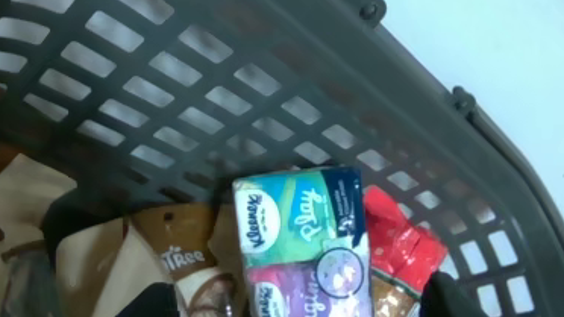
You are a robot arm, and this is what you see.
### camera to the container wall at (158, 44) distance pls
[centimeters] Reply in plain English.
The distance from the camera to the container wall at (158, 44) is 23.1 cm.

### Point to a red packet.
(402, 246)

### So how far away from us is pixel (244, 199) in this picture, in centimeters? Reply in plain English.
The distance between the lens and pixel (244, 199) is 28.6 cm.

